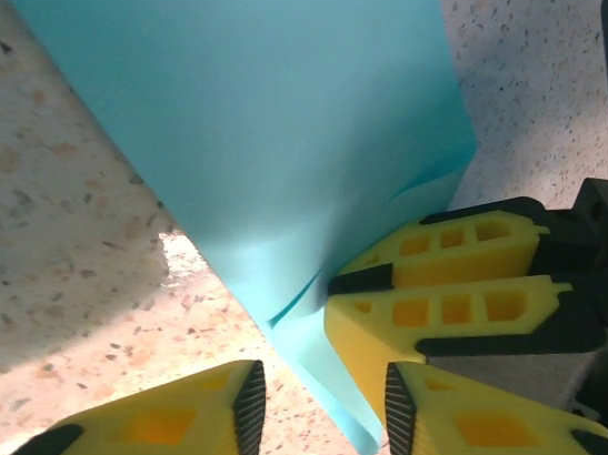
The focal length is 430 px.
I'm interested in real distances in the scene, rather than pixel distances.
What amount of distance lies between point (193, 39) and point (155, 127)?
0.02 meters

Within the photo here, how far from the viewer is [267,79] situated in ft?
0.33

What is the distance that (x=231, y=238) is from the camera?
11.1 centimetres

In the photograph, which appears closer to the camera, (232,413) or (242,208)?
(232,413)

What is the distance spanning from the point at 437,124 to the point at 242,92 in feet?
0.23

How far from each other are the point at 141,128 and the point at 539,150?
17.1cm

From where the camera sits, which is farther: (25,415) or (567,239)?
(567,239)

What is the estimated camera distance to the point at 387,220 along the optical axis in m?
0.14

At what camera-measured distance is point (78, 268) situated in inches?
3.62

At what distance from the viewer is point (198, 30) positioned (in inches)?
3.40

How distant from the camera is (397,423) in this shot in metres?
0.08

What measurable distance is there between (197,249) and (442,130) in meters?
0.09

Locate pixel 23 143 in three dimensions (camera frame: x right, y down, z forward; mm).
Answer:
(-50, -15, 77)

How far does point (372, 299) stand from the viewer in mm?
123

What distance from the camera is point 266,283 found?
0.12m

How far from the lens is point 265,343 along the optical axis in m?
0.13

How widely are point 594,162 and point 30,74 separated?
0.26m

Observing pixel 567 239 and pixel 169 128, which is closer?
pixel 169 128

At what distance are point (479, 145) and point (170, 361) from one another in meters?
0.13

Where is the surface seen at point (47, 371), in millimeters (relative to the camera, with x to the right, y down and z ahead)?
(-57, 32, 97)

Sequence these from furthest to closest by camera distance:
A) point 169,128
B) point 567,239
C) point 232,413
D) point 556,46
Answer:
point 556,46
point 567,239
point 169,128
point 232,413

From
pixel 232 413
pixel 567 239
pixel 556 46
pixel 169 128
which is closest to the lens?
pixel 232 413

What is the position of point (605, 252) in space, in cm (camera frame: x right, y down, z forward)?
(8.7, 0.7, 12.1)
